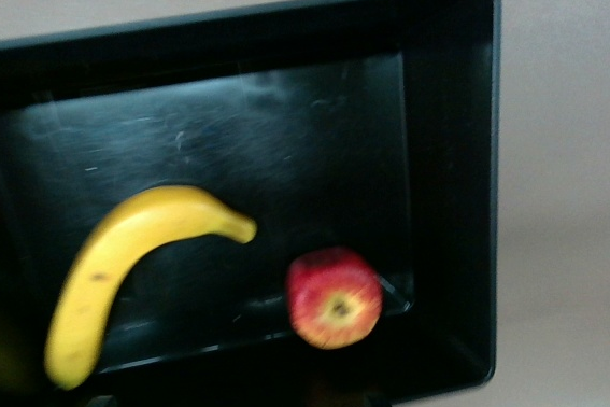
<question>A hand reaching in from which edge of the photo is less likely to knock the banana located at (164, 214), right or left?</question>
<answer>Right</answer>
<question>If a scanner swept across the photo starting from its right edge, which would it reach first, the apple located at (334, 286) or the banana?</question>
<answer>The apple</answer>
